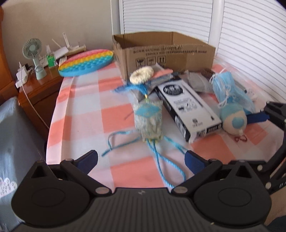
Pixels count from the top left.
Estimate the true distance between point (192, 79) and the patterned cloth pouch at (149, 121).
About 16.1 centimeters.
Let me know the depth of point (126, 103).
Estimated at 24.5 centimeters.
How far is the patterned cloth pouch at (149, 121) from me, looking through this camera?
I'd say 17.9 centimeters.
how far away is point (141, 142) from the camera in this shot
18.5 centimeters or so.
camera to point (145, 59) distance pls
About 26.3 centimeters from the camera.
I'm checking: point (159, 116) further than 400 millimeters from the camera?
No.
